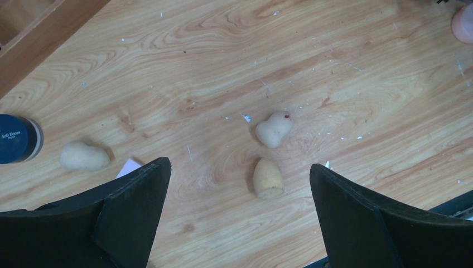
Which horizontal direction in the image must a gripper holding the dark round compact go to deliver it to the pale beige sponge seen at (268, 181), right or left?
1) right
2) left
1
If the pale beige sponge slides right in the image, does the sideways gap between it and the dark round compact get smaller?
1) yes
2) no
2
